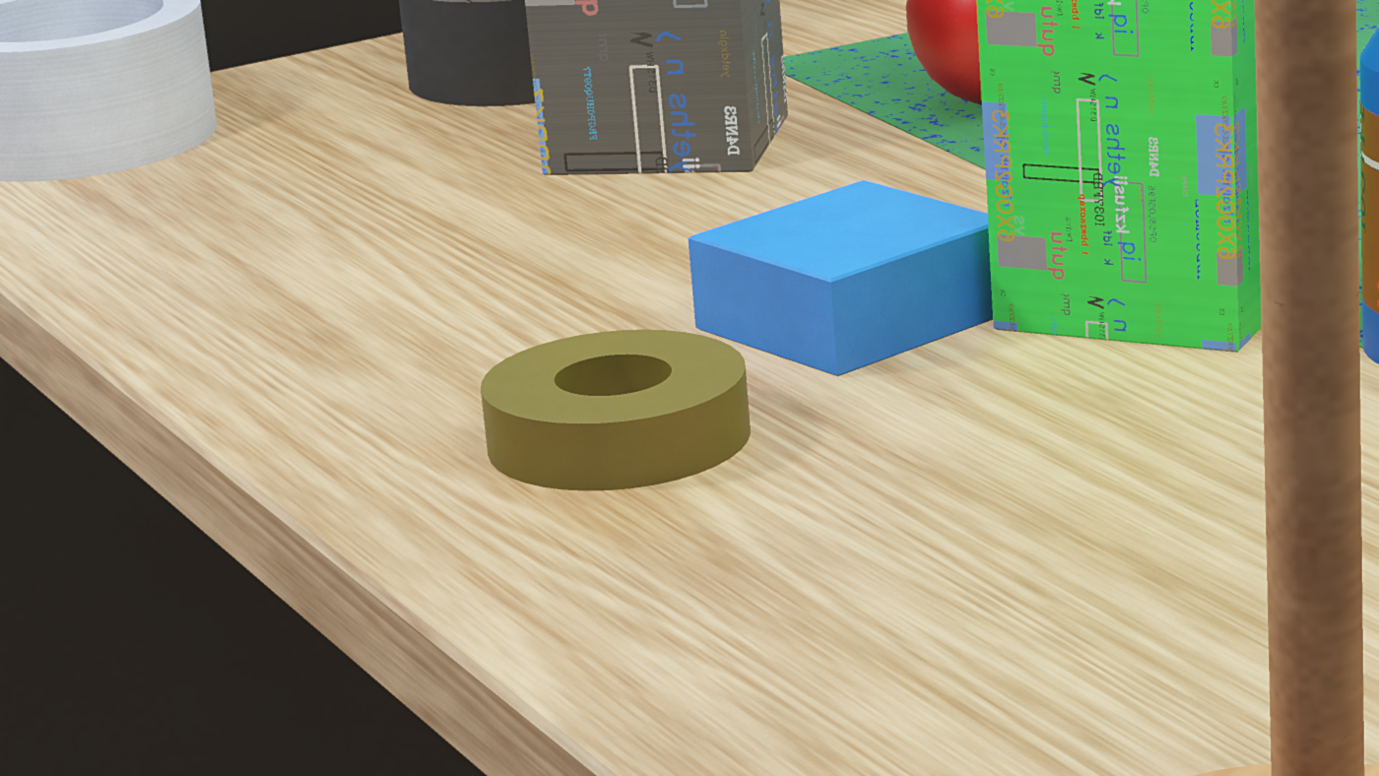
<question>i need the depth for the box @ (844, 277)
In cm, please. Reply in plain English.</question>
<answer>92.6cm.</answer>
<question>Estimate the distance from the camera to the surface at (931, 193). In cm, please. Reply in plain English.</question>
<answer>It's about 108.8cm away.</answer>
<question>How far back from the lens is the surface at (617, 733) (cm)? Reply in plain English.</question>
<answer>Its depth is about 73.4cm.</answer>
